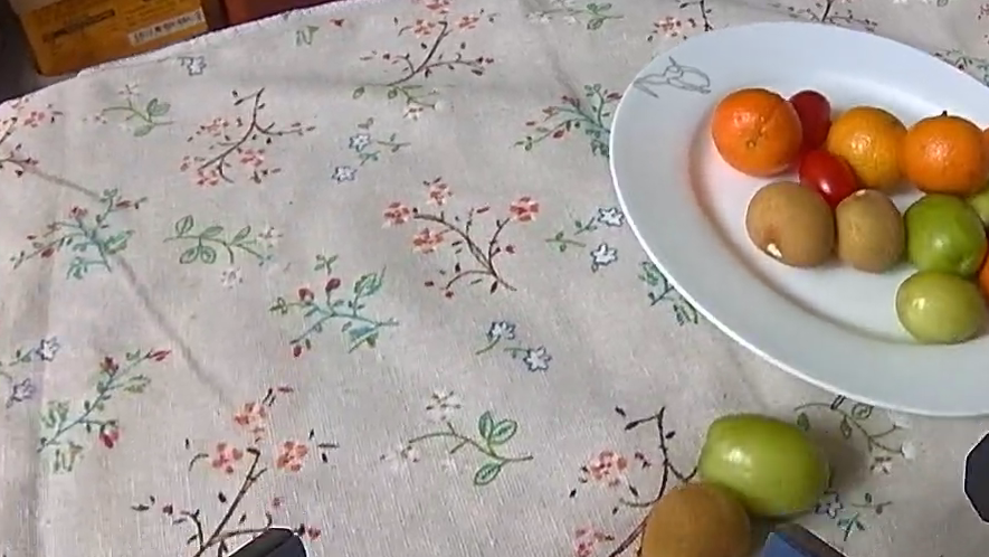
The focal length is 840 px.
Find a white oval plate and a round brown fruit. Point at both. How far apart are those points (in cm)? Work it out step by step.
White oval plate: pixel (824, 326), depth ≈ 25.3 cm
Round brown fruit: pixel (792, 229), depth ≈ 25.7 cm
Gap across the image ≈ 3.2 cm
Depth gap = 25.7 − 25.3 = 0.4 cm
Straight-line distance = √(gap across the image² + depth gap²) = √(3.2² + 0.4²) = 3.2 cm
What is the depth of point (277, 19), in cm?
35.3
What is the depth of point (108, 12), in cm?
45.0
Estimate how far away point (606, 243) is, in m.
0.281
